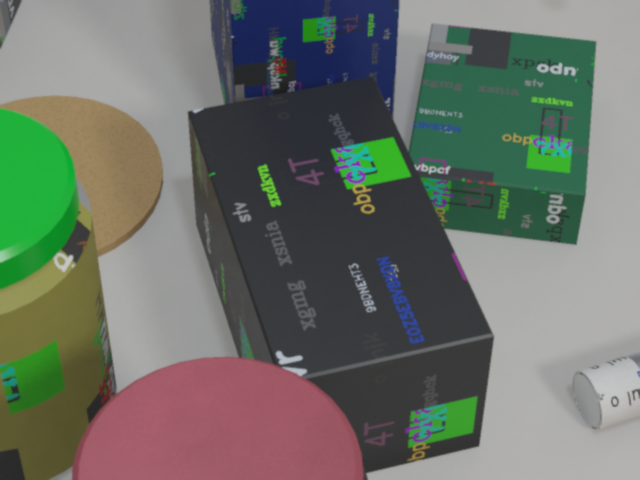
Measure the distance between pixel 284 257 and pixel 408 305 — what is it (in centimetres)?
4.5

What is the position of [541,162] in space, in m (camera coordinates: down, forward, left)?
(-0.029, 0.599, -0.083)

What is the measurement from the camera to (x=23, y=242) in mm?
456

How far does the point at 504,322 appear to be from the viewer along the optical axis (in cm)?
58.3

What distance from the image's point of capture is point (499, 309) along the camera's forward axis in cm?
58.8

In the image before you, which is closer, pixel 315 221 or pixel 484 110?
pixel 315 221

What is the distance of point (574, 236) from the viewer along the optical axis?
0.605 meters

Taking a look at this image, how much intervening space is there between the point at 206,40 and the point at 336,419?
304mm

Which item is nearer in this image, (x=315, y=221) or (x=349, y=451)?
(x=349, y=451)

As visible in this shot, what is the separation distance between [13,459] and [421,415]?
13.3 cm

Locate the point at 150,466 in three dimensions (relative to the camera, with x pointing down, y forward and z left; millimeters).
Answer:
(59, 413, 44)

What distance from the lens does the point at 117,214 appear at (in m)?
0.614

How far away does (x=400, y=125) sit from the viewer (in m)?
0.654

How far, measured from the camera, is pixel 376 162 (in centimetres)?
55.3

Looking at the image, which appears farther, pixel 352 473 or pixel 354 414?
pixel 354 414

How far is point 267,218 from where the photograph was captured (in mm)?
534

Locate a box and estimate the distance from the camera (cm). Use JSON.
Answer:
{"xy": [342, 266], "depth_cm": 52.0}

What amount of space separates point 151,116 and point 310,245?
15.6 centimetres
